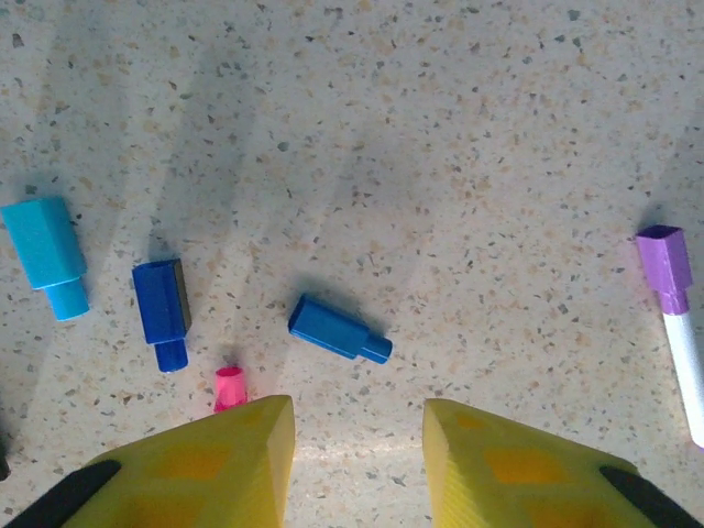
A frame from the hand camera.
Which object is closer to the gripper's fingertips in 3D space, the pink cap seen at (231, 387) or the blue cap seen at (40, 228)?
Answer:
the pink cap
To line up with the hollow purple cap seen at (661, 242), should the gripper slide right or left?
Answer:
right
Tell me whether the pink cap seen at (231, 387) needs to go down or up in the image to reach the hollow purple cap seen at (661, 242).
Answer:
up
